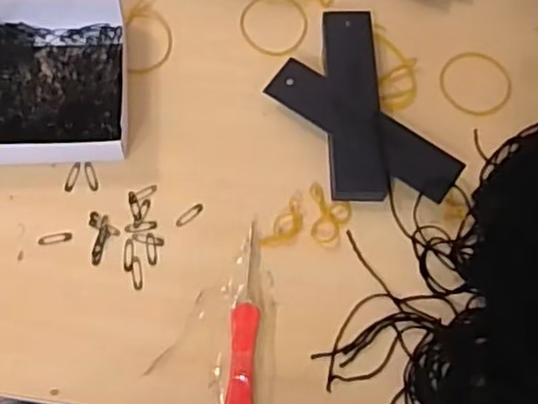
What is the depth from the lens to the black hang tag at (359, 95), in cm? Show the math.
Opposite edges: (349, 11), (360, 202)
Actual size across the view ≈ 12.1 cm
Size in pixels = √((360 - 349)² + (202 - 11)²) = 191 px
Focal length ≈ 670 px
Distance from the camera = focal length × actual size / size in pixels = 670 × 12.1 / 191 = 42.4 cm
